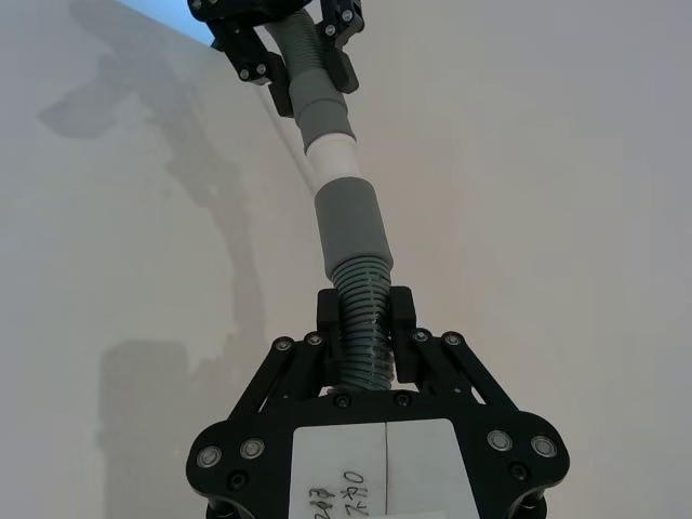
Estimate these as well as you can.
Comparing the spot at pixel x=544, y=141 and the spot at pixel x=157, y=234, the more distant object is the spot at pixel x=544, y=141.
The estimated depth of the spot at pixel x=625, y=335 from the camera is 375 mm.
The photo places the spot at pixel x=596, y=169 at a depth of 408 mm.
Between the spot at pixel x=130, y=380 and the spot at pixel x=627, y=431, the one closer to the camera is the spot at pixel x=130, y=380.
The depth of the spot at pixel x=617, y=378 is 368 mm.
